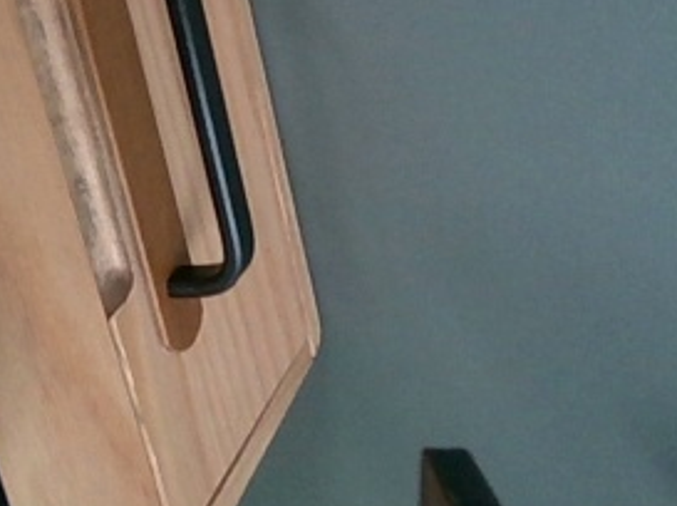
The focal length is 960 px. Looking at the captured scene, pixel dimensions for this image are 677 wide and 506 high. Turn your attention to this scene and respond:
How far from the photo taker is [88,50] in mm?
289

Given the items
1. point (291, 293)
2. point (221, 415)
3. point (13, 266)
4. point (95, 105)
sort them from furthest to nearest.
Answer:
point (291, 293) > point (221, 415) > point (95, 105) > point (13, 266)

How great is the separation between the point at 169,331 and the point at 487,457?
22.2 centimetres

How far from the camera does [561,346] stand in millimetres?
457

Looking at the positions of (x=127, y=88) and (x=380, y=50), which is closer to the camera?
(x=127, y=88)

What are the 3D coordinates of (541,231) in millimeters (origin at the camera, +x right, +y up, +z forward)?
(86, 10, 434)

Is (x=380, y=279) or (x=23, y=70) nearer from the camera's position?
(x=23, y=70)

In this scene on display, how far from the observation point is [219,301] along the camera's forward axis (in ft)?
1.229

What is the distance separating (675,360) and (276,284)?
17.4 centimetres

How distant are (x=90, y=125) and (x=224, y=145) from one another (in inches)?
1.70

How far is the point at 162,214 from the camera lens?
1.074ft

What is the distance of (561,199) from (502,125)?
0.133 ft

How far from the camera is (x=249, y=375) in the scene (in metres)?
0.400

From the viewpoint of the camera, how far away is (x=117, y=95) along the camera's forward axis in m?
0.302

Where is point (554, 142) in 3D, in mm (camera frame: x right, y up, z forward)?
(88, 47, 414)

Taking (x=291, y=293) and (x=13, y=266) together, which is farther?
(x=291, y=293)

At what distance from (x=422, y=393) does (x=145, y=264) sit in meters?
0.211

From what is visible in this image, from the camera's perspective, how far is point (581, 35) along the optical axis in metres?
0.390

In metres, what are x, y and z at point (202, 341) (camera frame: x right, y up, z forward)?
(-0.051, -0.032, 0.359)

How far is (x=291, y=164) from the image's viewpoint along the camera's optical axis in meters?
0.453

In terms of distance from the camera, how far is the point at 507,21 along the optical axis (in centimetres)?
39.5

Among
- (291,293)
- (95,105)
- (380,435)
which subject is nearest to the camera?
(95,105)
